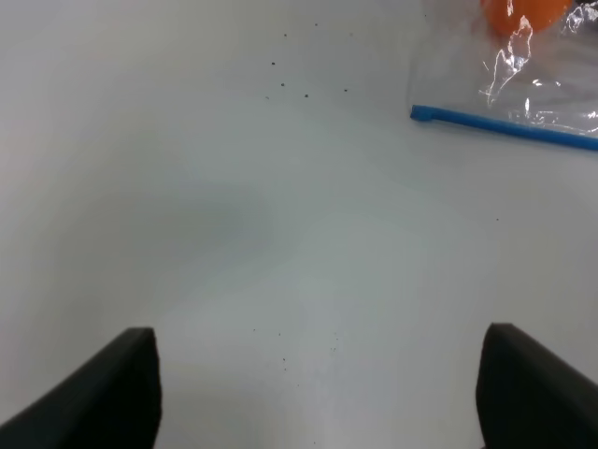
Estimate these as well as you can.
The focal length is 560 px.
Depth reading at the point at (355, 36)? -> around 0.502m
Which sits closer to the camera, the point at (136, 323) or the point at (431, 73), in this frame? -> the point at (136, 323)
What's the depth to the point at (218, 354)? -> around 0.351m
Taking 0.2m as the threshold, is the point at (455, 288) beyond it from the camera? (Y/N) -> Y
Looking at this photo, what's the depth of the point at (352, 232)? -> around 0.402m
